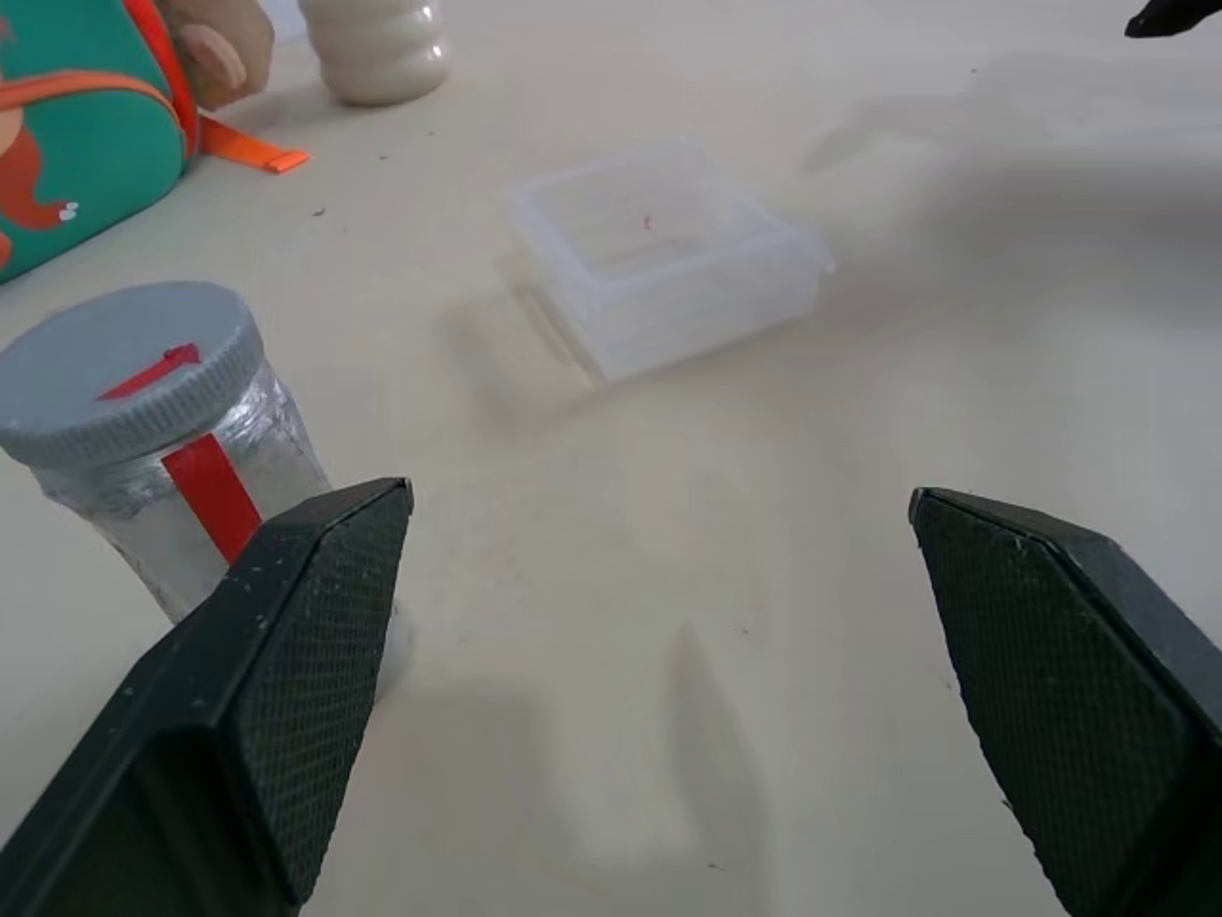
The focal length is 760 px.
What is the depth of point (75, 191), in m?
0.39
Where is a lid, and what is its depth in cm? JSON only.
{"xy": [138, 367], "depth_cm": 11.8}
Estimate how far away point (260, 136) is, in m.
0.50
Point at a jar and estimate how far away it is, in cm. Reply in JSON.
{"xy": [149, 419], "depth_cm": 11.3}
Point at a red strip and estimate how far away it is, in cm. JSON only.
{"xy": [210, 486], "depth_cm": 12.4}
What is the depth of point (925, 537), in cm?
9.9
